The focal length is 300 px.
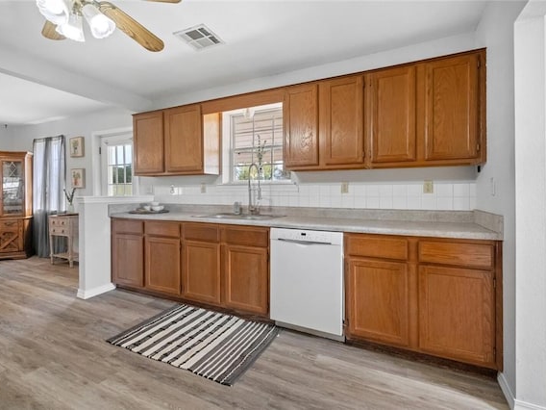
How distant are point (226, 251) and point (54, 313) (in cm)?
177

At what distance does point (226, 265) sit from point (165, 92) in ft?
8.03

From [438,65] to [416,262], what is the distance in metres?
1.48

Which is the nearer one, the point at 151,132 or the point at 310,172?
the point at 310,172

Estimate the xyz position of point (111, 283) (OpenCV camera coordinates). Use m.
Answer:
(-1.93, 0.94, 3.52)

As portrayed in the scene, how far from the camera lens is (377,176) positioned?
2.77 metres

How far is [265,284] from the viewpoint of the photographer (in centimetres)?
258

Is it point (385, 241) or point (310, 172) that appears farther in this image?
point (310, 172)

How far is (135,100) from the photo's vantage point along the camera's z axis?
3.85m

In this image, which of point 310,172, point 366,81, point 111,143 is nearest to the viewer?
point 366,81

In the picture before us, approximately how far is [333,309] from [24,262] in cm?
527

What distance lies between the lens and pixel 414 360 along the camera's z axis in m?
2.08

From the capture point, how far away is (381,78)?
95.2 inches

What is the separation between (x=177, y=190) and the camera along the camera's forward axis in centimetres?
394

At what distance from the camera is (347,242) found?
7.34ft

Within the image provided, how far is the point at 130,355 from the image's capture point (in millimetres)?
2112

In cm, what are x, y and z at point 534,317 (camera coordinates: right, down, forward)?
(137, 59, 156)

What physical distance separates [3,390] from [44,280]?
256 centimetres

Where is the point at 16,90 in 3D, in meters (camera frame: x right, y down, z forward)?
(-3.35, -1.49, 3.83)

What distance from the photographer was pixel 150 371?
6.31 feet

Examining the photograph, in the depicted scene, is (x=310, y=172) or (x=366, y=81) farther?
(x=310, y=172)

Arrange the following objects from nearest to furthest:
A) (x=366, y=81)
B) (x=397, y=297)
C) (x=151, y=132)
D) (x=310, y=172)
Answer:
(x=397, y=297) → (x=366, y=81) → (x=310, y=172) → (x=151, y=132)

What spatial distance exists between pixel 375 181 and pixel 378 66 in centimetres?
105
